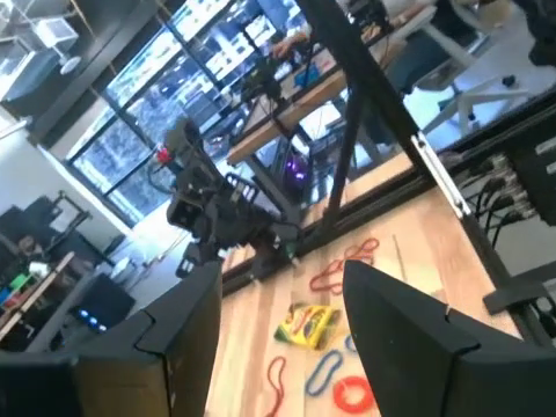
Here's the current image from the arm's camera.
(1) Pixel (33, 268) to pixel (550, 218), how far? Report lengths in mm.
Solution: 4194
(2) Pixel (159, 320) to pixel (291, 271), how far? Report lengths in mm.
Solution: 757
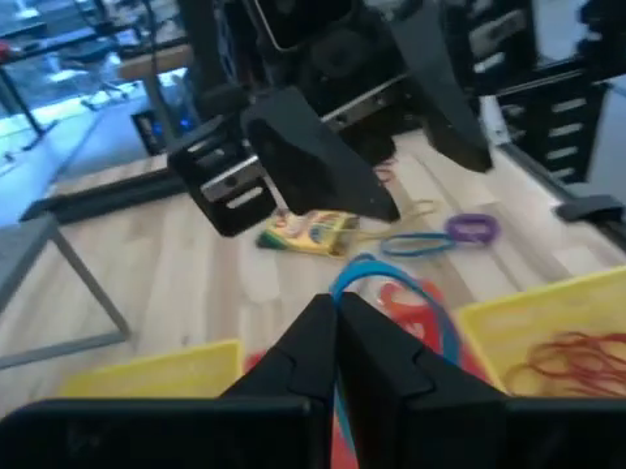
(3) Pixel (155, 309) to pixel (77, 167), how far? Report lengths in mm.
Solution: 3190
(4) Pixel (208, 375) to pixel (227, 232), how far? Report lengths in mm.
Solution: 169
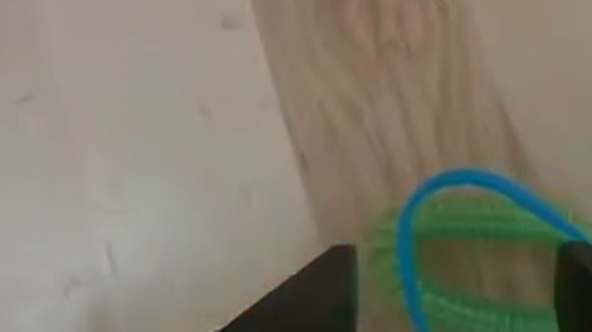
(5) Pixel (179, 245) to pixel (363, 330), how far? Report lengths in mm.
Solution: 41
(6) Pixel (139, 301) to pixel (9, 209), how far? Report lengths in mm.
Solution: 32
